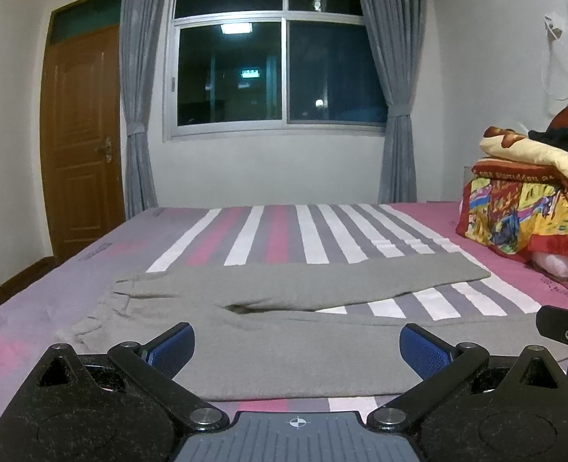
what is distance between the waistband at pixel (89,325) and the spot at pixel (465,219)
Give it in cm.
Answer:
115.8 centimetres
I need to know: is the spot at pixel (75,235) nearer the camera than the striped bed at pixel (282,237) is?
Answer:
no
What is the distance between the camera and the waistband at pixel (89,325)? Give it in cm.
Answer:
43.8 centimetres
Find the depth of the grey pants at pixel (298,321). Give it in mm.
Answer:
492 millimetres
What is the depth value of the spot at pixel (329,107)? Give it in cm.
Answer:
215.0 centimetres
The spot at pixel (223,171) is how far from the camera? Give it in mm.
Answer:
2164 millimetres
